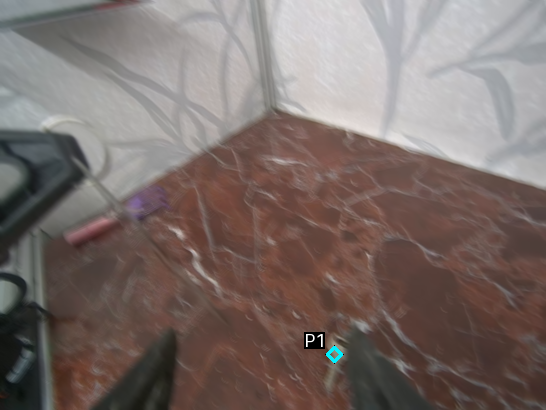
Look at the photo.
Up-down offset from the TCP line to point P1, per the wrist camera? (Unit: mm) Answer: Down: 177 mm.
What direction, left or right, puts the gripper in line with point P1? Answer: Right.
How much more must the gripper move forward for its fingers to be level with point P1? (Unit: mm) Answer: Roughly 105 mm.
